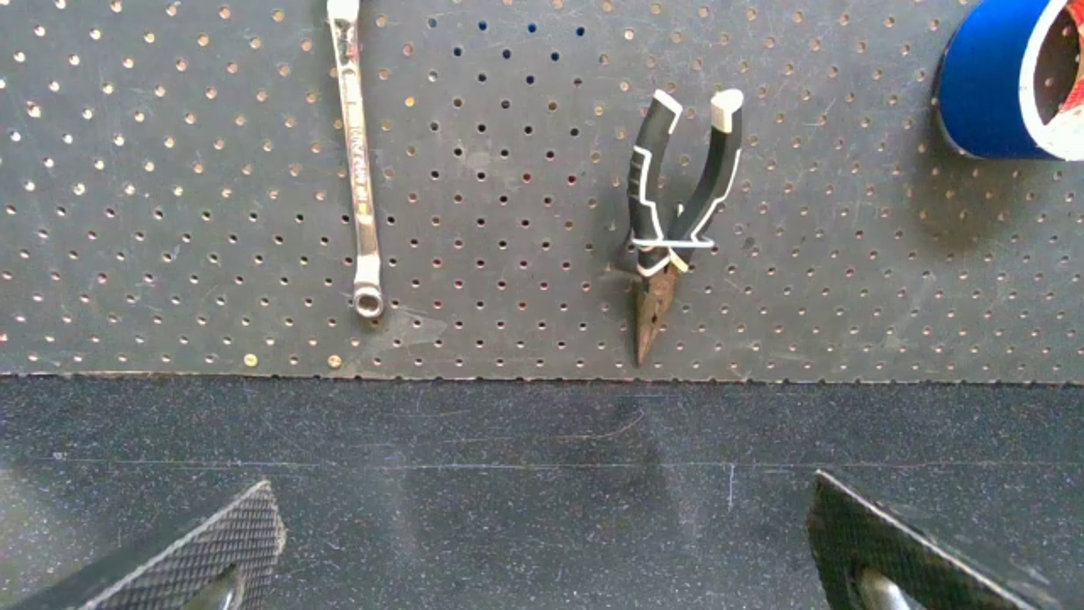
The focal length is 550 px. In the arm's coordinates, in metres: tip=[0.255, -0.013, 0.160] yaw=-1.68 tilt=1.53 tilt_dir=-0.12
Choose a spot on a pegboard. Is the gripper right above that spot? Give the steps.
Pegboard: at (170, 187)
Going straight down, the gripper lands: below the picture
Gap right in the picture ≈ -0.213 m
Gap up in the picture ≈ 0.217 m
Picture right, in the arm's axes = (cos(yaw), sin(yaw)) = (cos(-1.68), sin(-1.68)) = (-0.109, -0.994)
Picture up, in the arm's axes = (-sin(yaw), cos(yaw)) = (0.994, -0.109)
Move = gap right * picture right + gap up * picture up = -0.213 * (-0.109, -0.994) + 0.217 * (0.994, -0.109) = (0.239, 0.188) m
Target = tip + move = (0.255, -0.013) + (0.239, 0.188) = (0.494, 0.175) m
Distance to move = sqrt(0.239^2 + 0.188^2) = 0.304 m
Lined up (within 0.02 m)? 0.304 >= 0.02, so no
